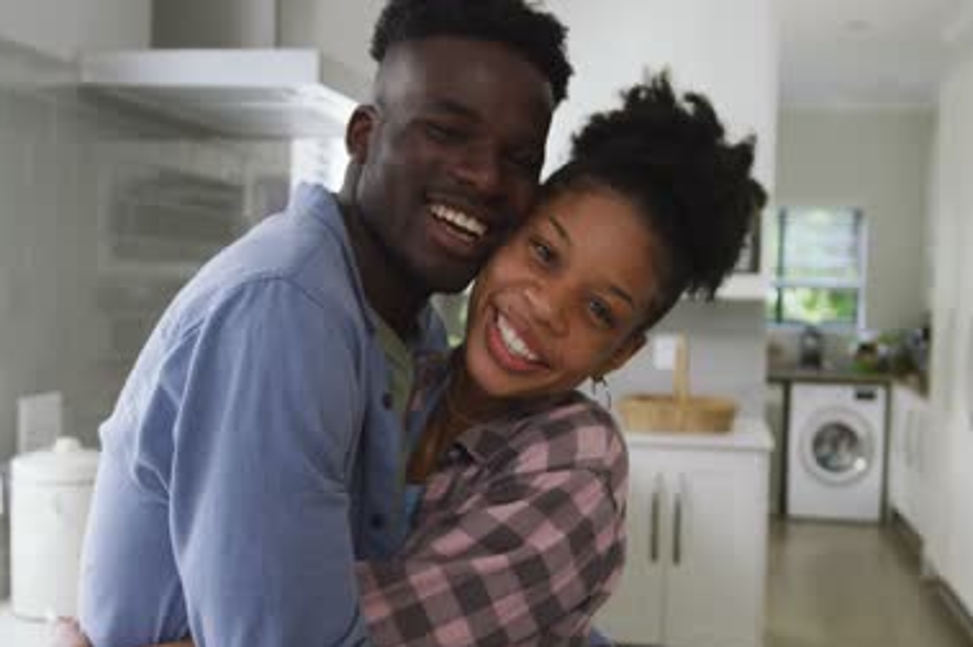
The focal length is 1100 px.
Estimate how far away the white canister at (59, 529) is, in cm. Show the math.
Opposite edges: (58, 437), (29, 619)
Physical span ≈ 31.2 cm
Apparent span = sqrt((58 - 29)^2 + (619 - 437)^2) = 184 px
Depth = focal length * physical span / apparent span = 1100 * 31.2 / 184 = 186.5 cm
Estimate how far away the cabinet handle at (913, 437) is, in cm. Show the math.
Opposite edges: (914, 409), (909, 465)
Physical span ≈ 32.1 cm
Apparent span = sqrt((914 - 909)^2 + (465 - 409)^2) = 56 px
Depth = focal length * physical span / apparent span = 1100 * 32.1 / 56 = 630.5 cm
